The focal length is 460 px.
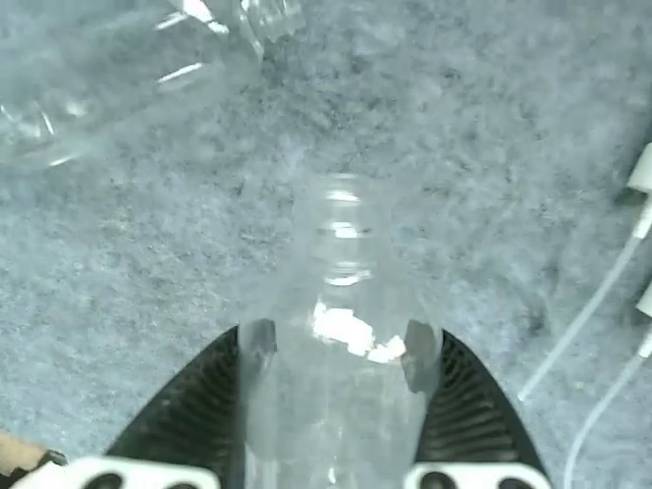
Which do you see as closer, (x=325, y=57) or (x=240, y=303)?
(x=325, y=57)

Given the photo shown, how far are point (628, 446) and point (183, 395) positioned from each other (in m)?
0.22

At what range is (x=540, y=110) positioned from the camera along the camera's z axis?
175mm

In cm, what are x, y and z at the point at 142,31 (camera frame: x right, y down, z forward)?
(-7.2, -7.9, 17.1)

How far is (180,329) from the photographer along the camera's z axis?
20.9 cm

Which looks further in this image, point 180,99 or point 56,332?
point 56,332

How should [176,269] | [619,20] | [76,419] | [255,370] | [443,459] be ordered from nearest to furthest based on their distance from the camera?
[443,459]
[255,370]
[619,20]
[176,269]
[76,419]

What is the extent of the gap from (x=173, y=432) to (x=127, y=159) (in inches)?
5.42

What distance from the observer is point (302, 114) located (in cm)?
17.9

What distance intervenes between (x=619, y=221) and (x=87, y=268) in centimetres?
22.5

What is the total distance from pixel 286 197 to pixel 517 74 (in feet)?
0.33

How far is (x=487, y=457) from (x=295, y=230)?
0.13 meters

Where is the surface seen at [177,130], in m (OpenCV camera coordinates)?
(-0.063, -0.045, 0.182)

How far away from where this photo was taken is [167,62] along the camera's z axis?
174 millimetres

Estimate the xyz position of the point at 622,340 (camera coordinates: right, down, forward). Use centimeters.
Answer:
(12.5, 4.2, 20.3)

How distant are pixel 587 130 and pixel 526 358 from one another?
100 mm

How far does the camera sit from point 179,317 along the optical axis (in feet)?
0.68

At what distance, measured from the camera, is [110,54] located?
17.4cm

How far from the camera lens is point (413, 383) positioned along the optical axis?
10.8 centimetres

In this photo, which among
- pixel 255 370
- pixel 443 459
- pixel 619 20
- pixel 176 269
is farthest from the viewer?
pixel 176 269

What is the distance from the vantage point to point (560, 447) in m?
0.22

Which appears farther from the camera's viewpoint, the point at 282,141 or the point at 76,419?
the point at 76,419

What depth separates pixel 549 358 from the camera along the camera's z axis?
206 millimetres
